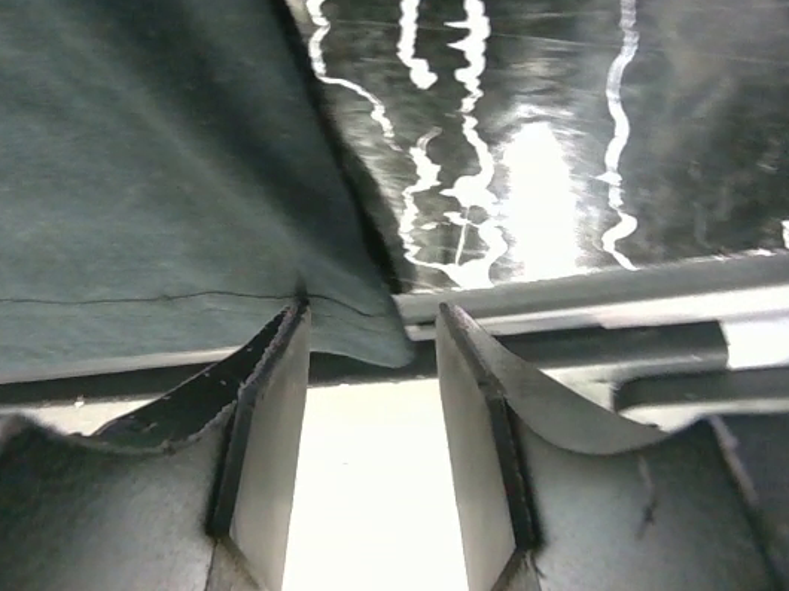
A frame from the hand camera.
1. Left or right: where is the black cloth @ (122, 188) relative to the jaws? Use a full sentence.
To reach the black cloth @ (122, 188), the hand has to go left.
2. How far to go forward till I'm level with the black cloth @ (122, 188)? Use a full sentence.
In the pointing direction, the distance still to close between the jaws and the black cloth @ (122, 188) is 0.7 in.
